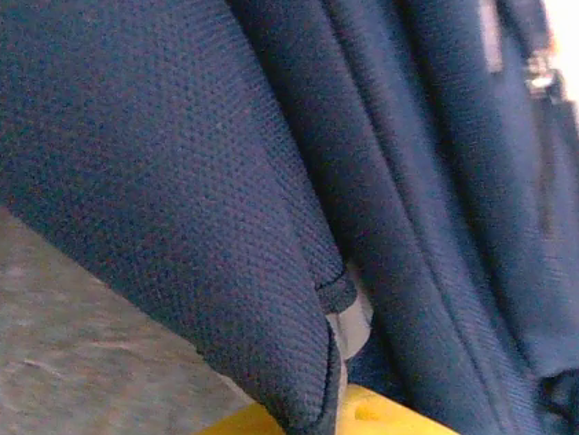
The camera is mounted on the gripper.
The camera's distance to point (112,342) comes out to 14.6 cm.
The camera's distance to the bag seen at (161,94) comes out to 6.0 cm.
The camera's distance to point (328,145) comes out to 8.8 cm.
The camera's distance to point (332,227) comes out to 9.3 cm.
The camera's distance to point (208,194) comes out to 6.2 cm.
